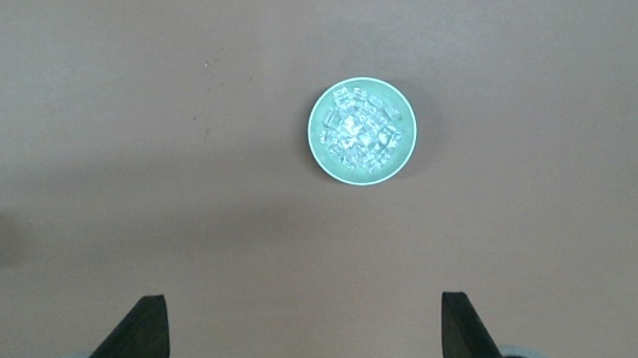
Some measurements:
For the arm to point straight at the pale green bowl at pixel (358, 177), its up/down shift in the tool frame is 5 centimeters down.
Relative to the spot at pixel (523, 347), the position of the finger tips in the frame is higher.
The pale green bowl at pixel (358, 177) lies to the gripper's right.
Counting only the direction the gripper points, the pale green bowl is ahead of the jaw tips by 44 centimeters.
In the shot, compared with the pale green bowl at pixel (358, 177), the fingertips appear lower.
